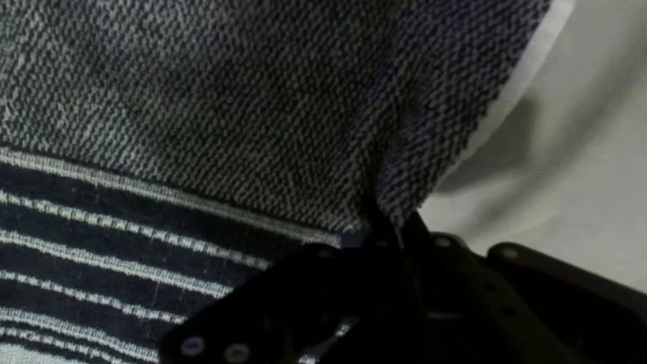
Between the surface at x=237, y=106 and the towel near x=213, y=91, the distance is 1.0 cm.
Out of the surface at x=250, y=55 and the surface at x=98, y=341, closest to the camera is the surface at x=250, y=55.
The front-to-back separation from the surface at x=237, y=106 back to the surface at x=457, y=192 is 3.7 cm.
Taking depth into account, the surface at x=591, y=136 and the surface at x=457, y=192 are 6.5 cm apart.
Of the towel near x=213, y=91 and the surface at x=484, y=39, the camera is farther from the towel near x=213, y=91.
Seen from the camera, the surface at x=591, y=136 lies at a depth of 18.5 cm.
